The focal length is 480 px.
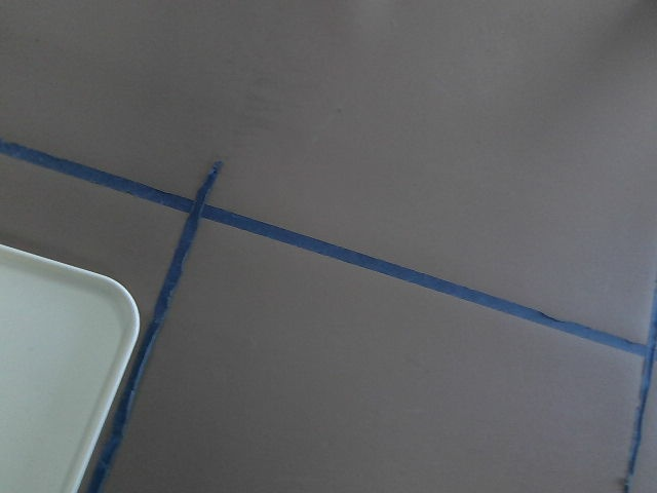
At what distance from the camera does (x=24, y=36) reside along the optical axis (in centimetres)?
33.6

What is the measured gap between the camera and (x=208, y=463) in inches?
12.80

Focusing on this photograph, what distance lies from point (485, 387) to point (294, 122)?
256 mm

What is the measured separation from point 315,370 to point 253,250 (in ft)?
0.326

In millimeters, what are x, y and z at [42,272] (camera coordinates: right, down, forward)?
(-189, 16, 315)

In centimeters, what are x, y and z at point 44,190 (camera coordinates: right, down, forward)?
(-19.4, -4.0, 32.5)

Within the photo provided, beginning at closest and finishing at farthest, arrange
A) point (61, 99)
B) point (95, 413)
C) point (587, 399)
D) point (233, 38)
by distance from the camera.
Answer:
1. point (95, 413)
2. point (61, 99)
3. point (233, 38)
4. point (587, 399)

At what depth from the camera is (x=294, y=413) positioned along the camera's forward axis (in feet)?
1.122

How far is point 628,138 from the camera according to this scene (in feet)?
1.443

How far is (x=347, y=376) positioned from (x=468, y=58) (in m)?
0.287

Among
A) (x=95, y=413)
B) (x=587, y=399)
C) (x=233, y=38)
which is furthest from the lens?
(x=587, y=399)

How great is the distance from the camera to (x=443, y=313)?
377mm

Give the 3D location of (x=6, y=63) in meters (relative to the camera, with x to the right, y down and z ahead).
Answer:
(-0.225, -0.130, 0.331)

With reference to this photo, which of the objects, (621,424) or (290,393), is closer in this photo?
(290,393)

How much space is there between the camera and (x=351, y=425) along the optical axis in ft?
1.148

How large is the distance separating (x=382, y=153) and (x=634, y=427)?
1.032 feet

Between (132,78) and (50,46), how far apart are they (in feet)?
0.195

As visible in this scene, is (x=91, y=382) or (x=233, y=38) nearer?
(x=91, y=382)

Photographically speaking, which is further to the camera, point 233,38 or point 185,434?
point 233,38

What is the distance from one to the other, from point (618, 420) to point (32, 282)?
46.3 centimetres

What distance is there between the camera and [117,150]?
0.339 metres

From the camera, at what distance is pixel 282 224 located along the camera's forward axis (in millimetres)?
358

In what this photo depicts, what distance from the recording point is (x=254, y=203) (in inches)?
14.00
